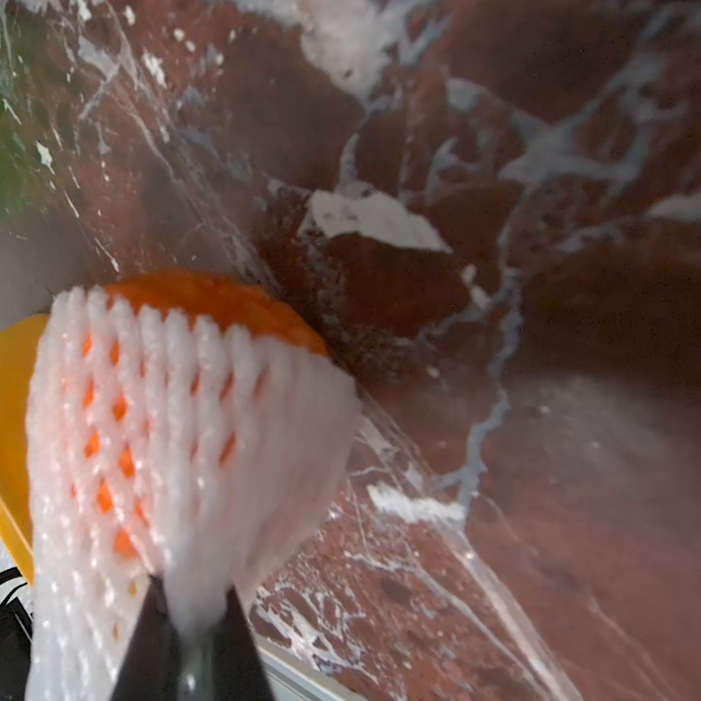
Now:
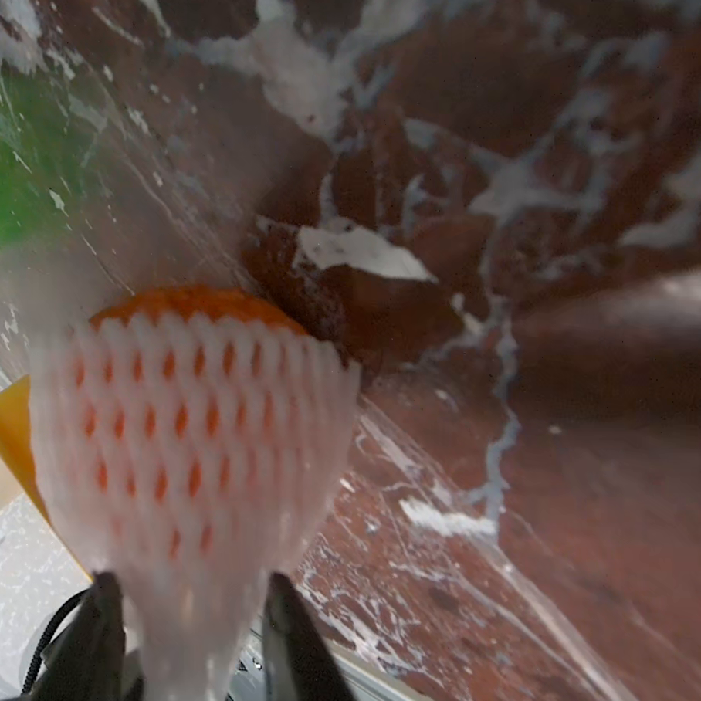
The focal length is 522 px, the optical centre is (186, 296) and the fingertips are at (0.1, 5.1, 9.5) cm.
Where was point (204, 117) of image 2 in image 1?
[230, 68]
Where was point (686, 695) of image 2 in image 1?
[627, 683]
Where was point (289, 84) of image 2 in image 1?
[330, 36]
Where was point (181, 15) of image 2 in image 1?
out of view
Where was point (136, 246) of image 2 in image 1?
[126, 207]
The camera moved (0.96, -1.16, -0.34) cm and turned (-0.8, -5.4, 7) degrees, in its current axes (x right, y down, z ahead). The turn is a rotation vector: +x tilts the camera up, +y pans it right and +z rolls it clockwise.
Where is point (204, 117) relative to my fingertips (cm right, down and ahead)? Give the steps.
Match in image 1: (230, 68)
Lens distortion: small
Corrected for the turn = (230, 68) rotated by (0.8, 5.4, -7) degrees = (251, 50)
Disparity in y = 50 - 117 = -67 px
Pixels from centre = 50 - 296 = -246 px
Depth = (focal length * move down - pixels from centre * move ahead) / disparity = (522 * (-1.16) - (-246) * (-0.34)) / (-67) = (-605.52 - 83.64) / (-67) = -689.16 / (-67) = 10.3 cm
Right of the camera: about 0.4 cm
Down from the camera: about -3.3 cm
Offset = (right, down, depth) - fingertips = (0.4, -3.3, 10.3) - (0.1, 5.1, 9.5) = (0.3, -8.4, 0.8) cm
Between the fingers? no
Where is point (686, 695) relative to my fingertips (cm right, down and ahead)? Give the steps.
Match in image 1: (627, 683)
Lens distortion: small
Corrected for the turn = (627, 683) rotated by (0.8, 5.4, -7) degrees = (763, 644)
Disparity in x = 763 - 686 = 77 px
Pixels from centre = 763 - 186 = 577 px
Depth = (focal length * move right - pixels from centre * move ahead) / disparity = (522 * 0.96 - 577 * (-0.34)) / 77 = (501.12 - (-196.18)) / 77 = 697.3 / 77 = 9.1 cm
Right of the camera: about 8.7 cm
Down from the camera: about 6.5 cm
Offset = (right, down, depth) - fingertips = (8.7, 6.5, 9.1) - (0.1, 5.1, 9.5) = (8.6, 1.4, -0.4) cm
Between the fingers? no
